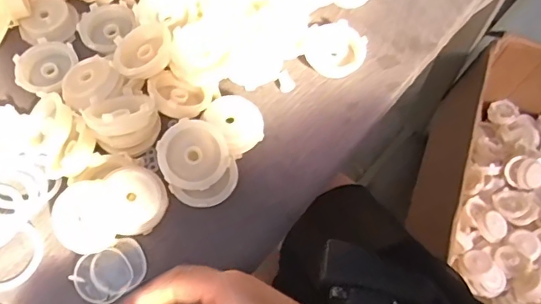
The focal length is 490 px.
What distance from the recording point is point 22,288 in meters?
0.366

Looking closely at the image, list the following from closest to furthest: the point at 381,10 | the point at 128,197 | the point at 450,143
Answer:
the point at 128,197 → the point at 381,10 → the point at 450,143

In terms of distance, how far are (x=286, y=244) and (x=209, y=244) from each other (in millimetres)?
252

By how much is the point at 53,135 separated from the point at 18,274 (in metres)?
0.113

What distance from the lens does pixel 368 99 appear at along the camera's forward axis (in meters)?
0.441

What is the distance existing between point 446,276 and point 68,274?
38.5cm

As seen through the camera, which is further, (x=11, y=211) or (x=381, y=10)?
(x=381, y=10)

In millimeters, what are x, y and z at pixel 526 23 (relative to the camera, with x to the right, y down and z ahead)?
(660, -330, 1260)

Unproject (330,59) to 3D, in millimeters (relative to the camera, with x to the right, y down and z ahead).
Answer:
(56, -86, 454)

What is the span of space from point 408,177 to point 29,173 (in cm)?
88.1

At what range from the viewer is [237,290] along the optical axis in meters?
0.299

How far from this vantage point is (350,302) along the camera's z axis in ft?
1.001

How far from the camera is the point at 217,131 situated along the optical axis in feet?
1.279

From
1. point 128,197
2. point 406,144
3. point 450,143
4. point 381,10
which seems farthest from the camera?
point 406,144

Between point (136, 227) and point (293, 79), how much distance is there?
0.189m

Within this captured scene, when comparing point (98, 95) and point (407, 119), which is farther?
point (407, 119)

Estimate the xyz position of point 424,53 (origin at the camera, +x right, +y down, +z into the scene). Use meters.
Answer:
(0.146, -0.093, 0.462)

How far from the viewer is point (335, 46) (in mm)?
455

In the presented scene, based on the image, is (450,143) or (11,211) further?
(450,143)

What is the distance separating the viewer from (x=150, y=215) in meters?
0.381

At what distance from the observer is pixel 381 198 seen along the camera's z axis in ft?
3.801

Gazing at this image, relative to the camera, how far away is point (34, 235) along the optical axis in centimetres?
38.2

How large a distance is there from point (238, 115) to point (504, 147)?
0.673 meters
